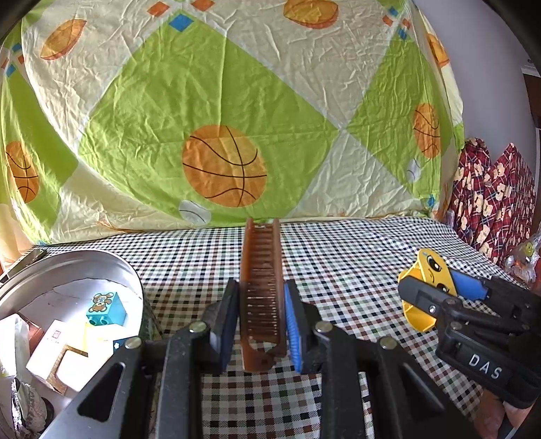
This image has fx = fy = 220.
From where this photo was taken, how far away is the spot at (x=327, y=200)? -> 454mm
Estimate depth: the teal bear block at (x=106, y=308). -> 150mm
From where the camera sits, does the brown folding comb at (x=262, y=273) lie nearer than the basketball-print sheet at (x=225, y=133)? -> yes
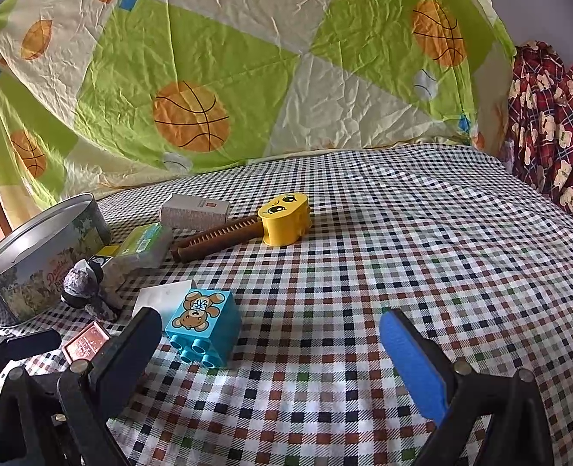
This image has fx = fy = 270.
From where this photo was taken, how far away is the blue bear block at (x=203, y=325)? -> 136mm
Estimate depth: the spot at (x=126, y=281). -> 232mm
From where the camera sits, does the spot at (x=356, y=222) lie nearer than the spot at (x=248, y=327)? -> no
